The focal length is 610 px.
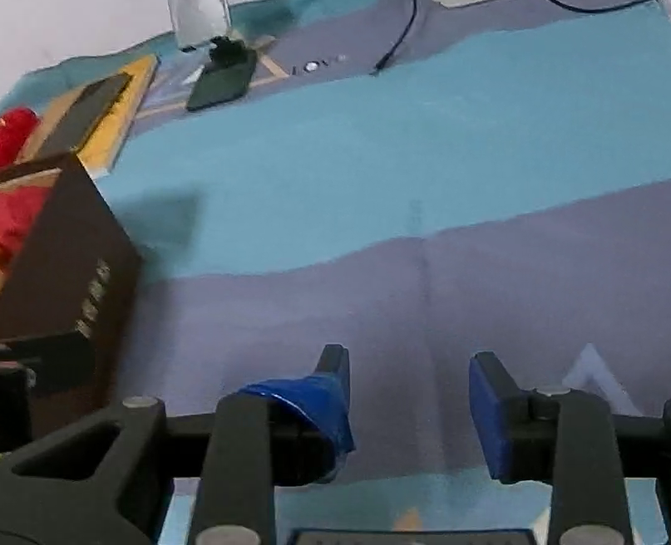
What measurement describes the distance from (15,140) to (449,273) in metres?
0.636

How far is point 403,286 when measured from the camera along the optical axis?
38.6 cm

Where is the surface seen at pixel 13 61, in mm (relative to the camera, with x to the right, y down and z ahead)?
(-492, -298, 800)

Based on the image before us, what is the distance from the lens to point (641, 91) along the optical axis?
1.411ft

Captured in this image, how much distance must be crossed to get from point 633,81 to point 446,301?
0.254 metres

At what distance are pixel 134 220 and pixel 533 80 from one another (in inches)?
14.63

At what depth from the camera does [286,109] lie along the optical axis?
0.589m

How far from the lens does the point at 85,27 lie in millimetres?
763

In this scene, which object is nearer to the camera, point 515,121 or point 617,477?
point 617,477

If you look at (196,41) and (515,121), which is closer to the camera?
(515,121)

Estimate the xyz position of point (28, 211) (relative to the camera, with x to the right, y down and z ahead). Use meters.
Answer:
(-0.211, -0.037, 0.386)

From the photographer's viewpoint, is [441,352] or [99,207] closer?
[441,352]

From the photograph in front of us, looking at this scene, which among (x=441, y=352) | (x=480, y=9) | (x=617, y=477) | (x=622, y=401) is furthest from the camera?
(x=480, y=9)

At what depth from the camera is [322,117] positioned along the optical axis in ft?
1.817

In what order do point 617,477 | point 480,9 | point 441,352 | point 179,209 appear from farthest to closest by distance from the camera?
point 480,9 → point 179,209 → point 441,352 → point 617,477

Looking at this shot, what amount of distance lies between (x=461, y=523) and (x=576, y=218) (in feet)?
0.681

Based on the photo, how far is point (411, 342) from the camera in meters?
0.355

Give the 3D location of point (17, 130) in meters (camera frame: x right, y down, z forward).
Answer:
(-0.434, -0.177, 0.743)

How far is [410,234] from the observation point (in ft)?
1.358

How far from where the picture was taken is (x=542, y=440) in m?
0.091

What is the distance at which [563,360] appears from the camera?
31.0 cm

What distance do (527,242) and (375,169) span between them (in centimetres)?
14.9

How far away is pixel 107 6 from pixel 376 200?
0.540m
